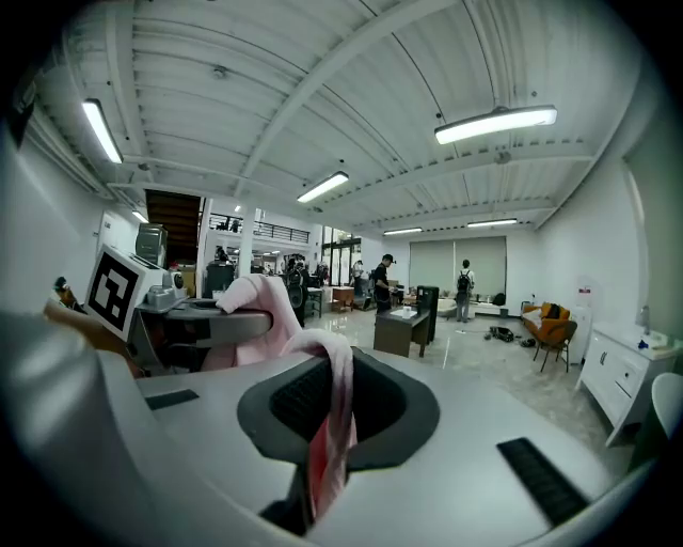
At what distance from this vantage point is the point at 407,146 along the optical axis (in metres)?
1.749

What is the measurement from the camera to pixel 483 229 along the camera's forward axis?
3932 millimetres

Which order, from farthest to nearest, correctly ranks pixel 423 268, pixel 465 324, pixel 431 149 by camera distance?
1. pixel 423 268
2. pixel 465 324
3. pixel 431 149

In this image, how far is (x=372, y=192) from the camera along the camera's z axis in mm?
2829

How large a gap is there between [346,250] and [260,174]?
3.098m

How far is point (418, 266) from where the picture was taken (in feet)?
16.999

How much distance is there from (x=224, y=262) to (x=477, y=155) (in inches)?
196.49

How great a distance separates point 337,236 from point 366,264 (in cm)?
127.1

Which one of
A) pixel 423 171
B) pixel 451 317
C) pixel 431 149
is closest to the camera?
pixel 431 149

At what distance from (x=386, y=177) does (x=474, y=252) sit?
3938 millimetres

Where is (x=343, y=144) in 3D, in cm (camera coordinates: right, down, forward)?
(0.1, -162.7, 183.9)

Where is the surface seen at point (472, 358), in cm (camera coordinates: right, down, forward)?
(199.9, 140.5, 191.2)

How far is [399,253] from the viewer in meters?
5.027

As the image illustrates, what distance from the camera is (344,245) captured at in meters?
4.905

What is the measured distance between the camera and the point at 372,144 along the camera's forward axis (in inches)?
70.74

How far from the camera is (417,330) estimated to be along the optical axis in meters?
2.256

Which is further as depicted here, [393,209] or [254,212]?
[393,209]

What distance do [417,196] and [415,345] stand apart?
2967 millimetres

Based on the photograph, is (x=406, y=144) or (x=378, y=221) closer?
(x=406, y=144)

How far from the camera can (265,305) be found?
0.163 metres

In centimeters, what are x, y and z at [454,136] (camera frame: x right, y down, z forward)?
(104.3, -123.5, 108.5)

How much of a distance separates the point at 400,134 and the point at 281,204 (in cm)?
303.2

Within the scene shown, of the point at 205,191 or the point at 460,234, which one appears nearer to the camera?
the point at 205,191
